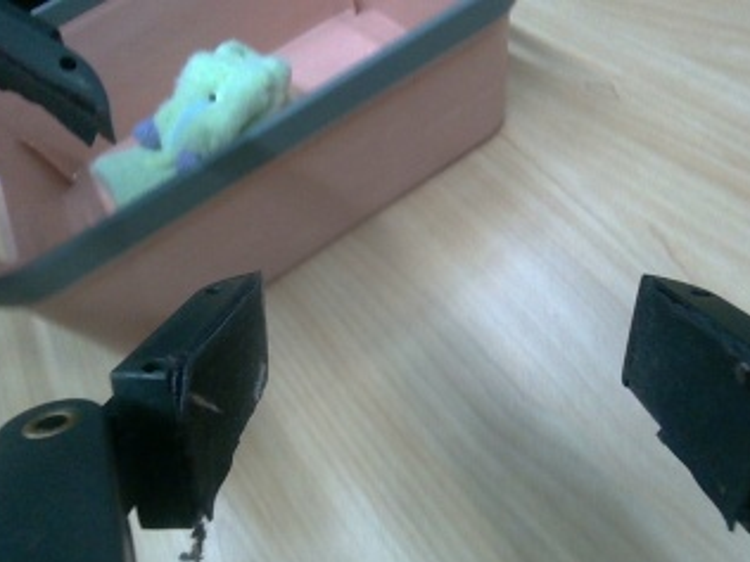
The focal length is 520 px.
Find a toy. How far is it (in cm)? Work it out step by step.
Location: (233, 79)
Edges: (99, 179), (269, 57)
Apparent size = sqrt((269 - 99)^2 + (179 - 57)^2) = 209 px
True size ≈ 11.0 cm
Distance from the camera = focal length * true size / apparent size = 520 * 11.0 / 209 = 27.4 cm
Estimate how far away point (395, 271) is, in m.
0.25
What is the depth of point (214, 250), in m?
0.22
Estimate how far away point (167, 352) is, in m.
0.07
